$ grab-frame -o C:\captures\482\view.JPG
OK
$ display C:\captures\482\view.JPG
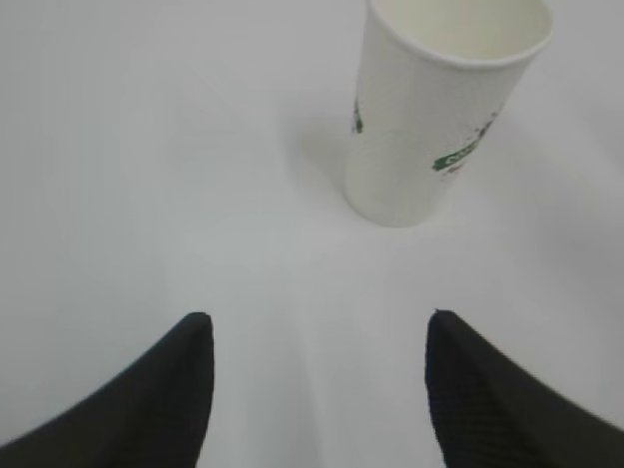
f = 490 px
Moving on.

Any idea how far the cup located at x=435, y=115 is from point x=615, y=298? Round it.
Approx. 15 cm.
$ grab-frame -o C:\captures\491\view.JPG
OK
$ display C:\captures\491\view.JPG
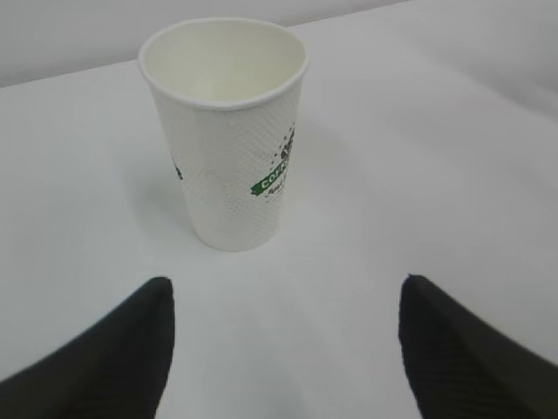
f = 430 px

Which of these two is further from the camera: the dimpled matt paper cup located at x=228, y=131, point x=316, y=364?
Point x=316, y=364.
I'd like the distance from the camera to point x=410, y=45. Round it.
Approx. 48 cm.
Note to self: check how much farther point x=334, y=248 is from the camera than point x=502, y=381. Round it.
Approx. 20 cm.
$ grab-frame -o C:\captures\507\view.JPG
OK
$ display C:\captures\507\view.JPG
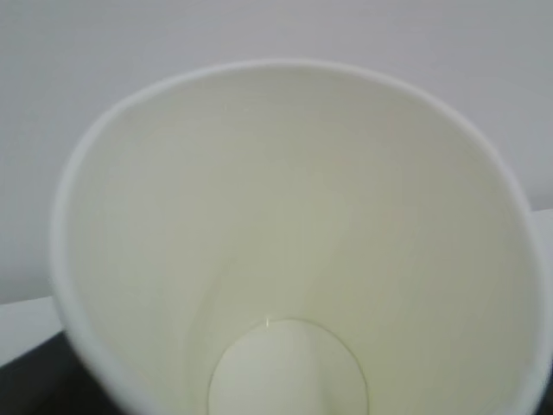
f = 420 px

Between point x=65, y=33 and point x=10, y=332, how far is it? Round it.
Approx. 14 cm.
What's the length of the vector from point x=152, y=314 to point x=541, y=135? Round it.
Approx. 29 cm.
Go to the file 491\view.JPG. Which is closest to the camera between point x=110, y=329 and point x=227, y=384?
Point x=110, y=329.
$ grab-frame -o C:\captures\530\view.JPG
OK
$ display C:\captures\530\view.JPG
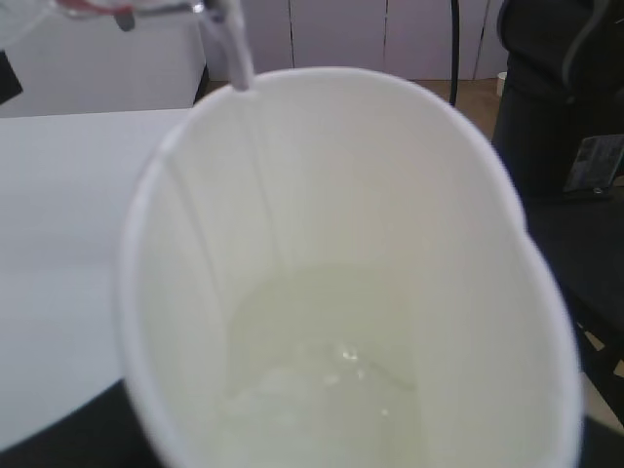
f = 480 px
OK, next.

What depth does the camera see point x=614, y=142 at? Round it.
Approx. 38 cm.
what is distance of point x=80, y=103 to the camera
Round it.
Approx. 109 cm.
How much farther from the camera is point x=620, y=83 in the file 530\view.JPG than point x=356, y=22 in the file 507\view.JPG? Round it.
11 cm.
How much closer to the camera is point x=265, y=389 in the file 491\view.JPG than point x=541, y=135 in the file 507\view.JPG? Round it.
9 cm.
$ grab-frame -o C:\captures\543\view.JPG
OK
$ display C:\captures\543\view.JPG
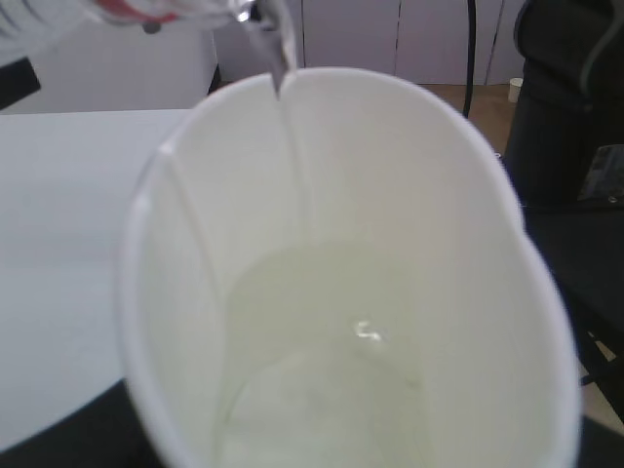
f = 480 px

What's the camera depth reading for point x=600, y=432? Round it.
Approx. 7 cm.
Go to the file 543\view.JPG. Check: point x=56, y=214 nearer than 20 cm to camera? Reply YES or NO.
NO.
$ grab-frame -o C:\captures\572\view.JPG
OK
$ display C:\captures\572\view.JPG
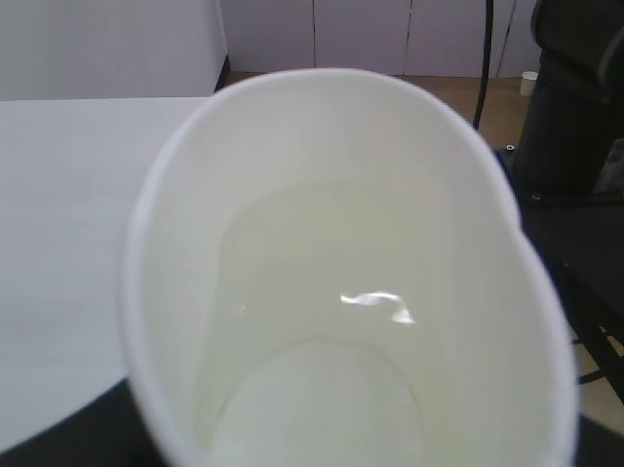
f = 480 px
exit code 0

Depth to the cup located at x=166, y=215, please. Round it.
Approx. 10 cm.
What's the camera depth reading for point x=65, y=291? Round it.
Approx. 36 cm.
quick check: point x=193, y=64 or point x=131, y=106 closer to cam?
Point x=131, y=106.
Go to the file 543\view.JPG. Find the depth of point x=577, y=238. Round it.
Approx. 39 cm.
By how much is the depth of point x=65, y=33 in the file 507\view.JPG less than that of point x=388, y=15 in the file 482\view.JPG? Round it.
5 cm.
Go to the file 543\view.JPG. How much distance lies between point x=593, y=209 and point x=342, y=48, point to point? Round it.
Approx. 200 cm.
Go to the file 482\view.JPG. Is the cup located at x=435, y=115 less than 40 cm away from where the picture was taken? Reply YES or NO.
YES.
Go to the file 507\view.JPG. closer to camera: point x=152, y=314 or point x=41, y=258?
Point x=152, y=314.
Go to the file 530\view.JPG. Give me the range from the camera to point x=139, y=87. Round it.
Approx. 145 cm.
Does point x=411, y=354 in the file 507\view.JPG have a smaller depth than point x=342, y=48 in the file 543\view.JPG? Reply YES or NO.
YES.
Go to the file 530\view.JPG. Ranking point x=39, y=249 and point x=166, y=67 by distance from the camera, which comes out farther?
Point x=166, y=67.
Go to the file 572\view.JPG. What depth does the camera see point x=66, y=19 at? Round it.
Approx. 92 cm.
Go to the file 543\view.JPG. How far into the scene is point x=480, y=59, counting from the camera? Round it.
Approx. 246 cm.
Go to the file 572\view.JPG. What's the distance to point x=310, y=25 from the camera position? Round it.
Approx. 221 cm.
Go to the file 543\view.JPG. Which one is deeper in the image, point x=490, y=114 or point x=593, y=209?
Point x=490, y=114.
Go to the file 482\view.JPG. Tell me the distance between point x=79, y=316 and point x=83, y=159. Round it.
Approx. 10 cm.
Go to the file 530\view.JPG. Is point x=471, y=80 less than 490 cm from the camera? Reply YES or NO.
YES.
